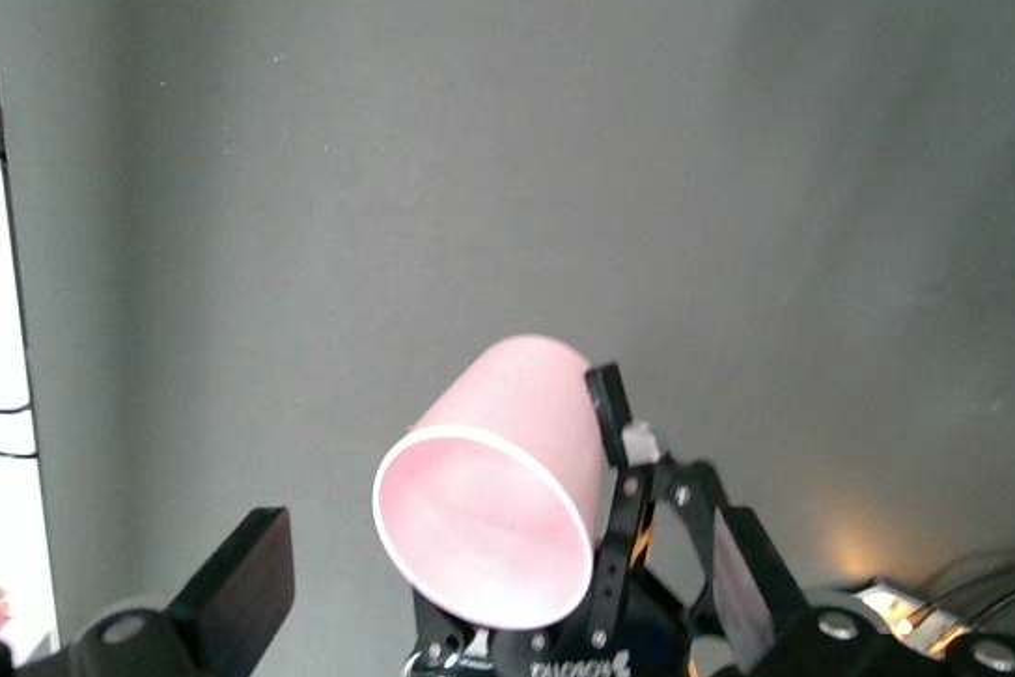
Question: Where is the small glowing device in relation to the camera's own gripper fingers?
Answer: Next to the right finger

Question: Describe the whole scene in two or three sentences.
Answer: A pink cup with a pale rim is tilted so its open end faces the camera, held by a black robotic gripper. Two dark fingers of the camera's own gripper reach in from the lower left and lower right. Behind them is a plain grey surface, with a bright strip at the left edge and a small lit device with cables at the lower right.

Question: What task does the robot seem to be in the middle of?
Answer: A robot gripper seems to be holding up or handing over a pink cup.

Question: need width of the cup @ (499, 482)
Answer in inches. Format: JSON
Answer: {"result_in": 2.8}

